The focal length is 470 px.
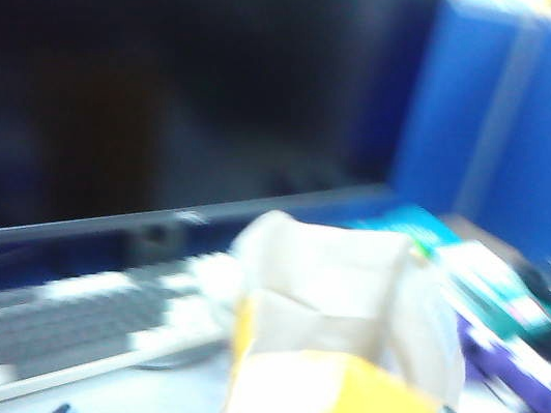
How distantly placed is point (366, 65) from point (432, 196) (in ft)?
1.590

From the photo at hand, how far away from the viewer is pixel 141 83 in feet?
1.453

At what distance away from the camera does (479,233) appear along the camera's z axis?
98.4cm

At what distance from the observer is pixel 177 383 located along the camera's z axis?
53.0cm

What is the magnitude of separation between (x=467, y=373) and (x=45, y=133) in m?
0.537

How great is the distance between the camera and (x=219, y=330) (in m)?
0.568

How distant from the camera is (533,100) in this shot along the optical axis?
0.871 metres

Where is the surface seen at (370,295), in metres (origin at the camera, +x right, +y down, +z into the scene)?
(0.067, 0.063, 0.329)

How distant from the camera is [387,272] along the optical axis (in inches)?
12.60

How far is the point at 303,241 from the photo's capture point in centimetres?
31.1

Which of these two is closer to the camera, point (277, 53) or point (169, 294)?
point (277, 53)

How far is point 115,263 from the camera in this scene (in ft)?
2.139

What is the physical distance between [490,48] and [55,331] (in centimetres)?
82.3

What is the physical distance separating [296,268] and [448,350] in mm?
121

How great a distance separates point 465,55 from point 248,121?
50.9cm

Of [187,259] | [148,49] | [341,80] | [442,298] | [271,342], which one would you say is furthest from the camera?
[187,259]

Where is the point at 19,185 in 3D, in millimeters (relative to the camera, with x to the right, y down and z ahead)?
(-225, -18, 430)

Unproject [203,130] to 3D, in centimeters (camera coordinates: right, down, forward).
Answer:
(-7.4, -7.8, 49.5)

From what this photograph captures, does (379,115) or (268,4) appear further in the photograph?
(379,115)

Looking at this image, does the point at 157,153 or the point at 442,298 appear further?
the point at 157,153

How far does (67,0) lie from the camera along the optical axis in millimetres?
388

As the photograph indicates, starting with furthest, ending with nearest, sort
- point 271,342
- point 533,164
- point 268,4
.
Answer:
point 533,164 > point 268,4 > point 271,342

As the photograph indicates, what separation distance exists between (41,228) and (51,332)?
135 mm
